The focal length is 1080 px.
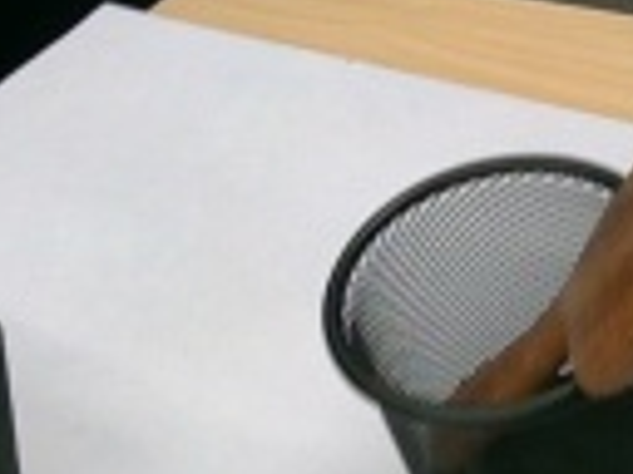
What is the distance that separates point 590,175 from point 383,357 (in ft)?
0.241

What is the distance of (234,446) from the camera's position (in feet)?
1.254

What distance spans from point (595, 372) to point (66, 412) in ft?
0.862

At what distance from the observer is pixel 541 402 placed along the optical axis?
0.231 meters

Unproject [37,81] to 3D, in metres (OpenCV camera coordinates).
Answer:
(-0.153, -0.086, 0.627)

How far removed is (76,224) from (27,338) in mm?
70

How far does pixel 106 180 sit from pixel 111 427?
0.159m

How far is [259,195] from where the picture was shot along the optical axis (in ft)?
1.594

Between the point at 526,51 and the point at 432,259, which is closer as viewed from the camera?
the point at 432,259

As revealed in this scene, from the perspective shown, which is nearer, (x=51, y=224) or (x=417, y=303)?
(x=417, y=303)

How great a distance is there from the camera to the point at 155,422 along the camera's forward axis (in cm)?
40.3

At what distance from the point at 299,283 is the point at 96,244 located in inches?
4.35

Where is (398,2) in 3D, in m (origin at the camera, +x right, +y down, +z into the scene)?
(0.048, -0.132, 0.614)

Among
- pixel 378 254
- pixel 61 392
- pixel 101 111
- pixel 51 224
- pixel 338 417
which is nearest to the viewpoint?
pixel 378 254

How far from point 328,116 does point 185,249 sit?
3.84 inches

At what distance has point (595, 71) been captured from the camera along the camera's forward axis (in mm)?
508

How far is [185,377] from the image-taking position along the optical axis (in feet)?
1.362

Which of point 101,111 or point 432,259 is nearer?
point 432,259

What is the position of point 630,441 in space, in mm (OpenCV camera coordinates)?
(77, 50, 255)

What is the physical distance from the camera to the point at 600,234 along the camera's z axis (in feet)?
0.738

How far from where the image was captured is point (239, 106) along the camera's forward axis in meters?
0.543

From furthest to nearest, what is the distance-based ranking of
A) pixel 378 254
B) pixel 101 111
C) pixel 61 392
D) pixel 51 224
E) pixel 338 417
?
pixel 101 111 → pixel 51 224 → pixel 61 392 → pixel 338 417 → pixel 378 254

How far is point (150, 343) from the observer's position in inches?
17.14
